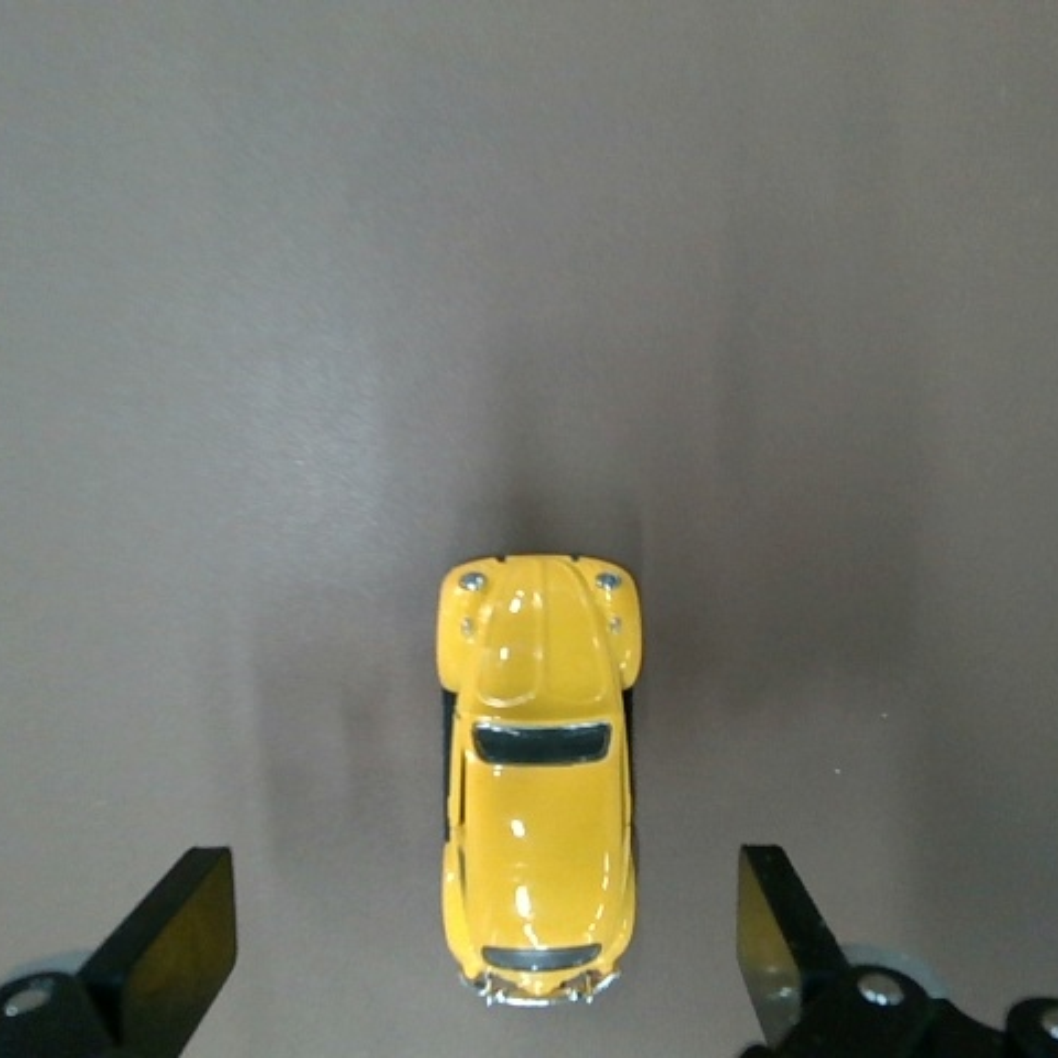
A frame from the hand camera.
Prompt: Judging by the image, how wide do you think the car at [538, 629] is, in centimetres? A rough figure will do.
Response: 4 cm

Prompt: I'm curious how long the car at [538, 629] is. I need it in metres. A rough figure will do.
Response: 0.10 m

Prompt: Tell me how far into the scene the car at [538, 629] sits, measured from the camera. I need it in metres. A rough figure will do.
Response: 0.19 m

